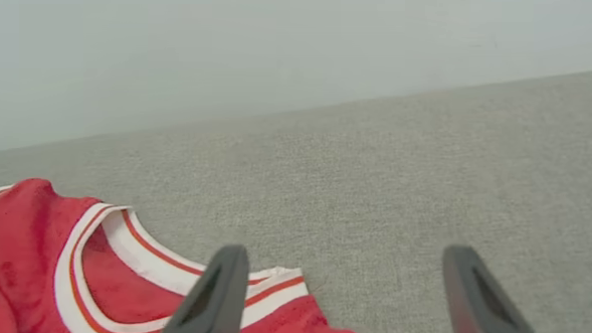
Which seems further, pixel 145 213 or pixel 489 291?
pixel 145 213

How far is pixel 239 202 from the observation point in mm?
315

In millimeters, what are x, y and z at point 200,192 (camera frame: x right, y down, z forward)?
(-64, 18, 335)

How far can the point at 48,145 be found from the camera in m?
0.48

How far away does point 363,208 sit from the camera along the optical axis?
28.6cm

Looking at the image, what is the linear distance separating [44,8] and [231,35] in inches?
8.45

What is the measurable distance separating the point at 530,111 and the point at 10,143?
660 mm

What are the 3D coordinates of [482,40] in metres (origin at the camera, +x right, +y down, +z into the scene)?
(0.217, -0.146, 0.573)

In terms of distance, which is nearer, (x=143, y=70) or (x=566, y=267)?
(x=566, y=267)

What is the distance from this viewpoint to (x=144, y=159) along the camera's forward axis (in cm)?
40.1

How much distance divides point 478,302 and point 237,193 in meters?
0.25

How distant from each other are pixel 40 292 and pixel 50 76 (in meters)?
0.45

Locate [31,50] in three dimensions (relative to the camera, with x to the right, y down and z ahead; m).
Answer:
(-0.317, -0.137, 0.633)

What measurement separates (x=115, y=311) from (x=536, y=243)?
0.22m

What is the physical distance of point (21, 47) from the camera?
632 millimetres

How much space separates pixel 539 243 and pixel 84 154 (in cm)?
36.7

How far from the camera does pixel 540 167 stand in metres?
0.29

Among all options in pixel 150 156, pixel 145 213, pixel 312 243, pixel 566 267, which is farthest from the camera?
pixel 150 156

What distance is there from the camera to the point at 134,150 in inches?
16.60

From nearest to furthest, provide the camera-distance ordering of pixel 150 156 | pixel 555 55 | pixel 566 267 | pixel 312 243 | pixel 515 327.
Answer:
1. pixel 515 327
2. pixel 566 267
3. pixel 312 243
4. pixel 150 156
5. pixel 555 55

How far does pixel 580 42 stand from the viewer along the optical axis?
56.2 centimetres

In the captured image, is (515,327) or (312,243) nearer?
(515,327)

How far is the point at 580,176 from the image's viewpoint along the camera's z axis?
27.9 centimetres
